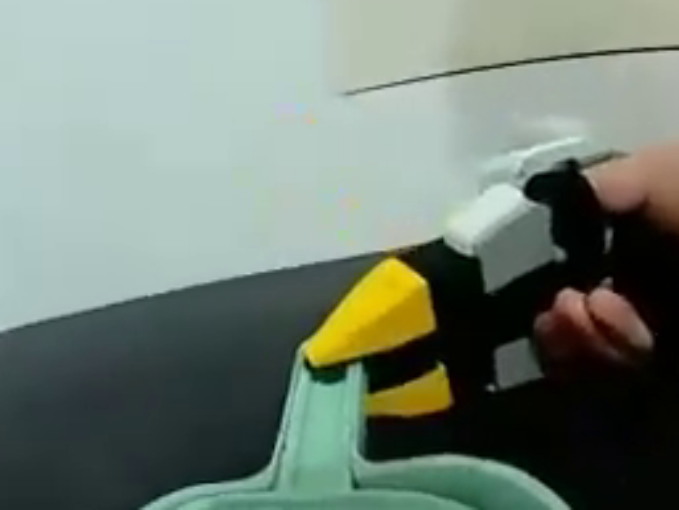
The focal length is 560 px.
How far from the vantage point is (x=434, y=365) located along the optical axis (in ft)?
0.674

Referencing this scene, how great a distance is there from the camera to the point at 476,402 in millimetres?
230

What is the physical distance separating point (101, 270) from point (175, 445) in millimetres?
398

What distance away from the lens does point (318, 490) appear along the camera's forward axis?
13.7 cm

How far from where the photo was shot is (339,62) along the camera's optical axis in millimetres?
483

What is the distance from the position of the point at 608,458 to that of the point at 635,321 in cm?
5.2

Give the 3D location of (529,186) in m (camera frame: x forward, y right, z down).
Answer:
(0.218, 0.077, -0.029)

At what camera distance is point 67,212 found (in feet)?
1.912

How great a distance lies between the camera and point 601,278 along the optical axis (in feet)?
0.714

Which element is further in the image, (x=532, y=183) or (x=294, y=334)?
(x=294, y=334)

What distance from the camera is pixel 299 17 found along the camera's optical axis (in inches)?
18.87

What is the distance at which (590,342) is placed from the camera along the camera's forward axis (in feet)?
0.641

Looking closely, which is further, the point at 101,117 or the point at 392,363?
the point at 101,117

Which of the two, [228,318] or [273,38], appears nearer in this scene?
[228,318]

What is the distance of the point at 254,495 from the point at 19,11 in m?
0.629

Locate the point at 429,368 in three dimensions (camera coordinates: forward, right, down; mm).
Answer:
(205, 34, 43)

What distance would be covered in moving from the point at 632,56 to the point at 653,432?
371mm
